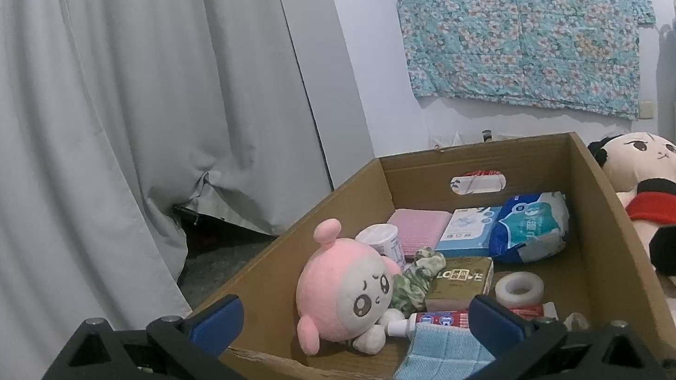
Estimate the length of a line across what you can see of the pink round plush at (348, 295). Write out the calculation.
True size ≈ 9.4 cm
Edges: (299, 279), (388, 308)
Size in the image = √((388 - 299)² + (308 - 279)²) = 94 px
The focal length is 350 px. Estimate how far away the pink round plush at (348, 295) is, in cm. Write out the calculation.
Depth = focal length × true size / size in the image = 350 × 9.4 / 94 = 35.0 cm
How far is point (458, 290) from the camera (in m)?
0.356
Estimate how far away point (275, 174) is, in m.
1.471
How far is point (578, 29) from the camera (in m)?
1.162
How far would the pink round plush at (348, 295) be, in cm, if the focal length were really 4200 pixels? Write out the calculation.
Depth = focal length × true size / size in the image = 4200 × 9.4 / 94 = 420.0 cm
